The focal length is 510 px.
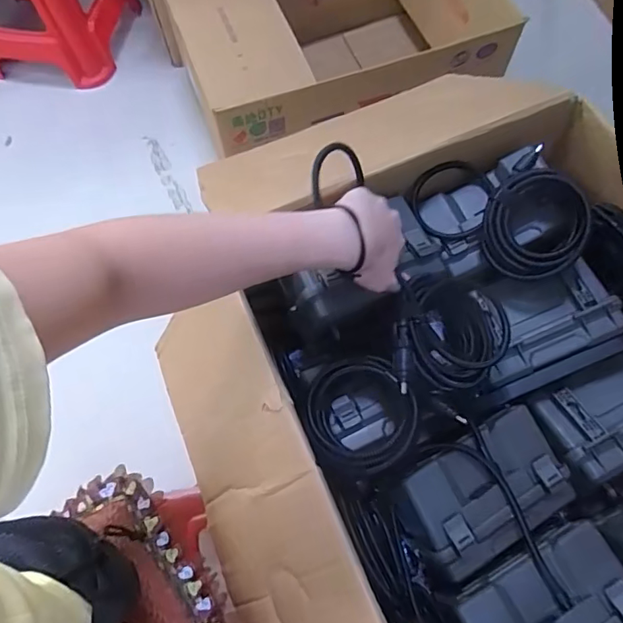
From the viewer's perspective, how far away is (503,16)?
123.4 centimetres

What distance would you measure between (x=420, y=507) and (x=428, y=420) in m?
0.086

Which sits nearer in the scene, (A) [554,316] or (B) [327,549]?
(B) [327,549]

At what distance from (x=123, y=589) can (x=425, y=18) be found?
145.3 centimetres

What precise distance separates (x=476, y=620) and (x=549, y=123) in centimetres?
54.5

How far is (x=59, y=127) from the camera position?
4.480ft

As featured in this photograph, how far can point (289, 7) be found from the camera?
1303 millimetres

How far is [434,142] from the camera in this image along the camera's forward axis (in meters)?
0.571

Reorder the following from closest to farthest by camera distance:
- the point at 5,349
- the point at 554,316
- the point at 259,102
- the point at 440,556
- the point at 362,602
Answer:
the point at 5,349 < the point at 362,602 < the point at 440,556 < the point at 554,316 < the point at 259,102

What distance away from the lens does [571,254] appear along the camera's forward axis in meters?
0.522

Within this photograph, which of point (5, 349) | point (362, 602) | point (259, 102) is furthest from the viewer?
point (259, 102)

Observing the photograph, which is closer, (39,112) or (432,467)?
(432,467)

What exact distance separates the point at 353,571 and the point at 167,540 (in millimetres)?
205

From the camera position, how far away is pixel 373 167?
553 mm

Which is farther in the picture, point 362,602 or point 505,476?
point 505,476

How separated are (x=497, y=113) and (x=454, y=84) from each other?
0.173m

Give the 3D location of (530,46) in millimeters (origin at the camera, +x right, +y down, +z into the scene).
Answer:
(682, -825, 1585)

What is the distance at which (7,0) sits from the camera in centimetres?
153.8

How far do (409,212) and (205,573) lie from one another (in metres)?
0.436

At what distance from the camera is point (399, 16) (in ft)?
4.465

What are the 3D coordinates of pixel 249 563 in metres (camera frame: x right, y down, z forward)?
(-0.063, 0.258, 0.519)

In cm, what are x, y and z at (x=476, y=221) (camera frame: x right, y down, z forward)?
(19.2, -10.5, 59.1)

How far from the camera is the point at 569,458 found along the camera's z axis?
523mm
